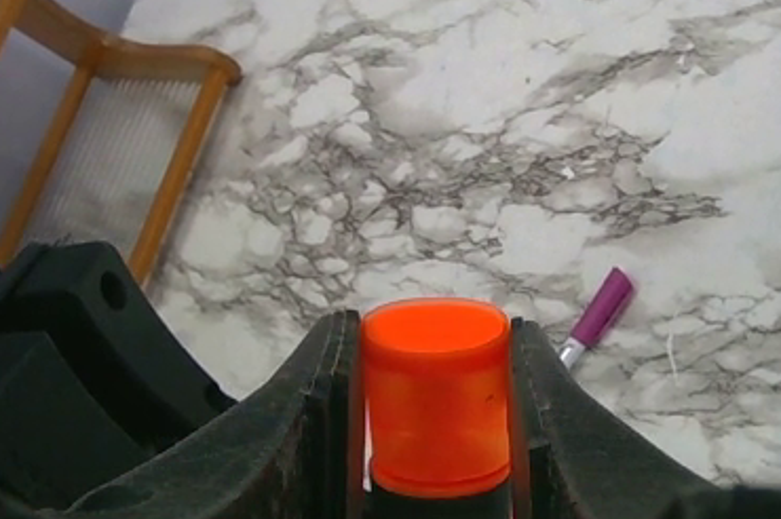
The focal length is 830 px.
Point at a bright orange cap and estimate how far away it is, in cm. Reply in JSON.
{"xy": [435, 355], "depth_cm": 13.4}
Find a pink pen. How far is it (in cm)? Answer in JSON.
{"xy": [611, 302], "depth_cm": 41.1}
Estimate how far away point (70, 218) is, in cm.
66.0
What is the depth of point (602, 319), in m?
0.410
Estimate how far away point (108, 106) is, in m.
0.690
